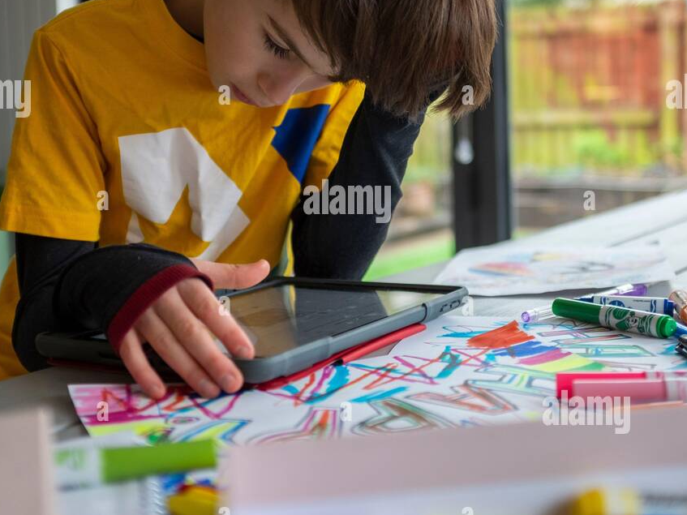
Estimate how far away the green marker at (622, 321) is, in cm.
65.5
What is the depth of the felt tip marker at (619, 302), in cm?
69.1
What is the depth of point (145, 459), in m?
0.382
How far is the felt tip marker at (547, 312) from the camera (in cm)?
75.1
